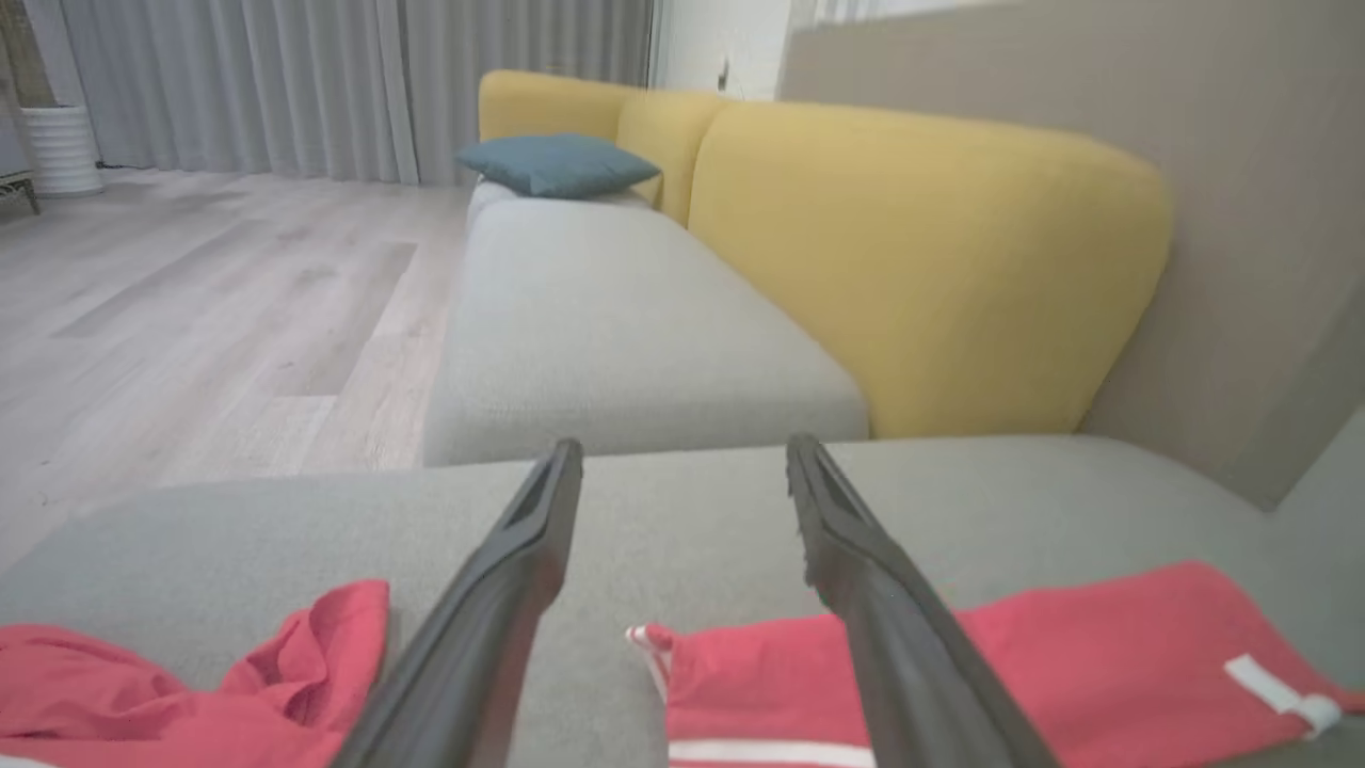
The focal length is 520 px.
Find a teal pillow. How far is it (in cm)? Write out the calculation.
Location: (557, 163)
Edge pixels: (466, 166), (657, 166)
Apparent span = 657 - 466 = 191 px
True span: about 59.7 cm
Distance from the camera = focal length * true span / apparent span = 520 * 59.7 / 191 = 162.5 cm
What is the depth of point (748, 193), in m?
1.167
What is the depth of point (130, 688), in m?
0.202
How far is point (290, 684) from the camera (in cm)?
21.5
